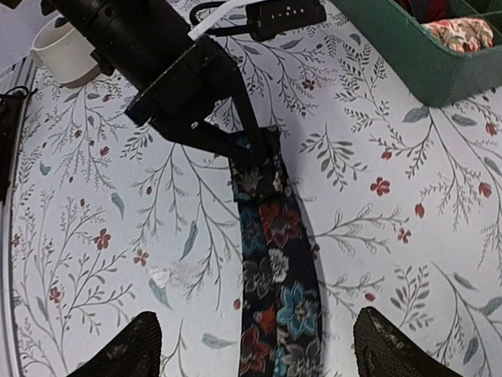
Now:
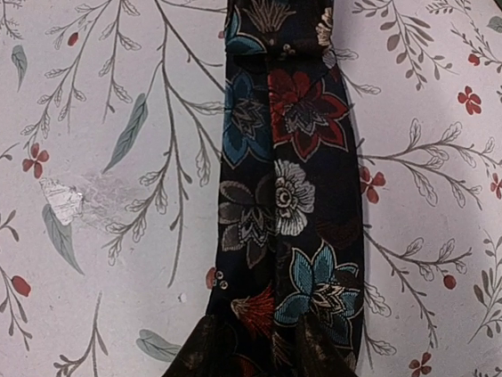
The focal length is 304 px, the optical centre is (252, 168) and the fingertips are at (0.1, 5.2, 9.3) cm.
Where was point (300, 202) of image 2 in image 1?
[282, 266]
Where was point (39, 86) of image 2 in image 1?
[135, 218]
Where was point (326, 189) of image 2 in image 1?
[293, 258]
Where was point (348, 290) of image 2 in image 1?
[312, 304]
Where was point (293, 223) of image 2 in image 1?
[280, 276]
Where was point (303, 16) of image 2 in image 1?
[266, 178]
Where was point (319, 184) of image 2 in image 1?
[290, 256]
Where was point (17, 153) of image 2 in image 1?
[129, 254]
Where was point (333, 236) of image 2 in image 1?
[300, 279]
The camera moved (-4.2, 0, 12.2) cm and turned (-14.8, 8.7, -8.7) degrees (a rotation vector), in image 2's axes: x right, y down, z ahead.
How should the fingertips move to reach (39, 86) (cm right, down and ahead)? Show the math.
In image 1: (135, 218)
Lens distortion: too large to triangulate
Depth by eye ~ 11.7 cm
Right of the camera ~ -10.2 cm
Down from the camera ~ -4.0 cm
Offset = (right, down, depth) - fingertips = (-10.2, -4.0, 11.7) - (0.1, 5.2, 9.3) = (-10.3, -9.2, 2.4) cm
Between the fingers? no
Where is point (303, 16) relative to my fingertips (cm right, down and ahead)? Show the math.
In image 1: (266, 178)
Lens distortion: noticeable, but triangulation still works here
Without the rotation = (266, 178) rotated by (14.8, -8.7, 8.7) degrees = (224, 97)
Parallax in y = 97 - 16 = 81 px
Pixels from centre = 97 - 168 = -71 px
Depth = (focal length * move down - pixels from centre * move ahead) / parallax = (304 * 0 - (-71) * 12.2) / 81 = (0 - (-866.2)) / 81 = 866.2 / 81 = 10.7 cm
Right of the camera ~ 2.0 cm
Down from the camera ~ -5.9 cm
Offset = (right, down, depth) - fingertips = (2.0, -5.9, 10.7) - (0.1, 5.2, 9.3) = (1.9, -11.1, 1.4) cm
Between the fingers? no
